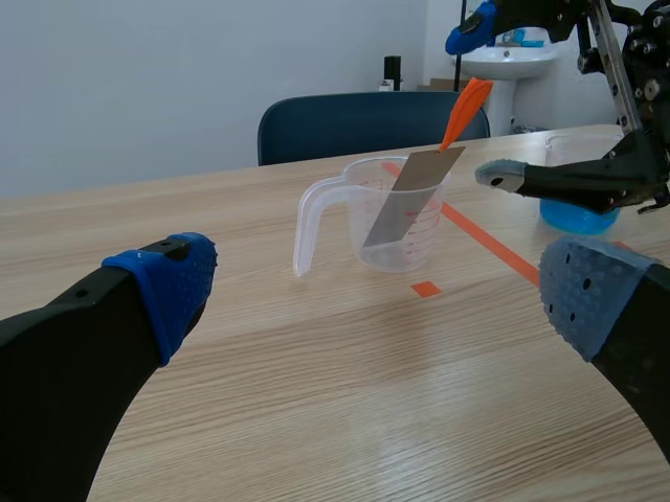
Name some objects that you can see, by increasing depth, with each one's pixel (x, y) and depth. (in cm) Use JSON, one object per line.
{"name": "clear plastic measuring cup", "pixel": [365, 185], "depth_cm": 40.3}
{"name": "clear blue plastic cup", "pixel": [564, 149], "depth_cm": 46.3}
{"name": "dark blue chair", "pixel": [308, 128], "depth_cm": 75.3}
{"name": "white sink", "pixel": [505, 66], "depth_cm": 215.6}

